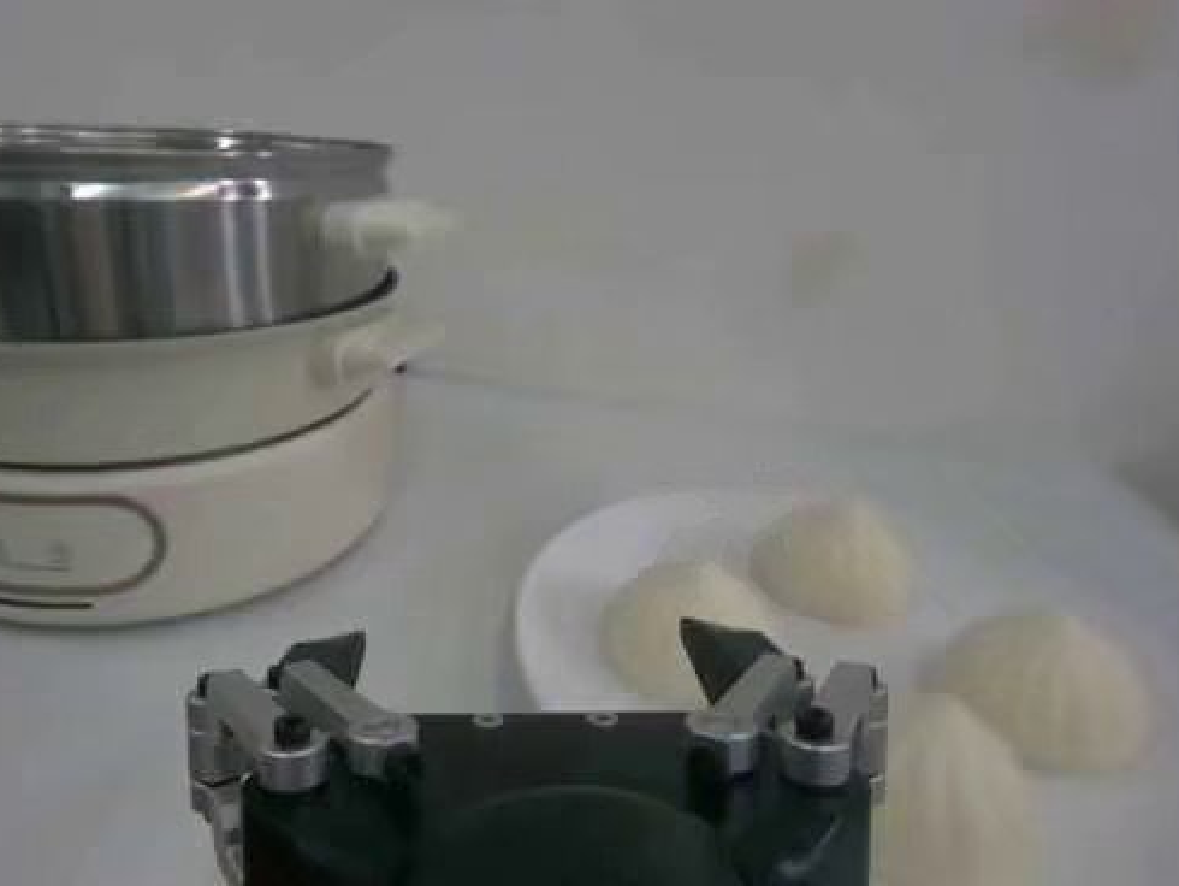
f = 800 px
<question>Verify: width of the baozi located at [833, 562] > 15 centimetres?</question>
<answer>nope</answer>
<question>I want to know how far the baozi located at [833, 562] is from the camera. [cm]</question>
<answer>44 centimetres</answer>
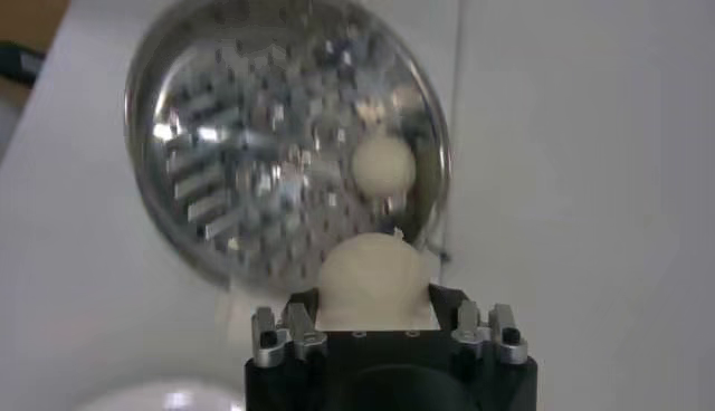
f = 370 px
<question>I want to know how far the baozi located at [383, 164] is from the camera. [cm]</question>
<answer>40 centimetres</answer>
